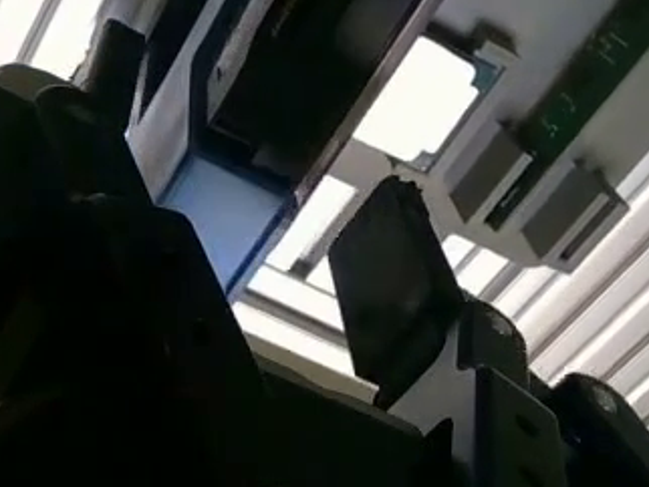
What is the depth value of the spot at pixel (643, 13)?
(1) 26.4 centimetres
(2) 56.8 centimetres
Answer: 1
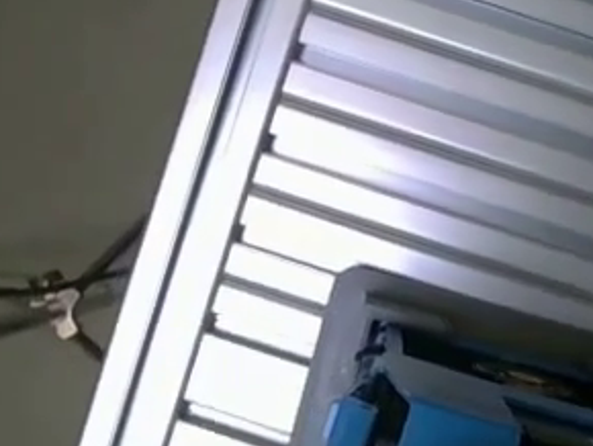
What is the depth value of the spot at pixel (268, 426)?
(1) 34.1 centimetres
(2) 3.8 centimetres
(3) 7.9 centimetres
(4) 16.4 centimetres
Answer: 1
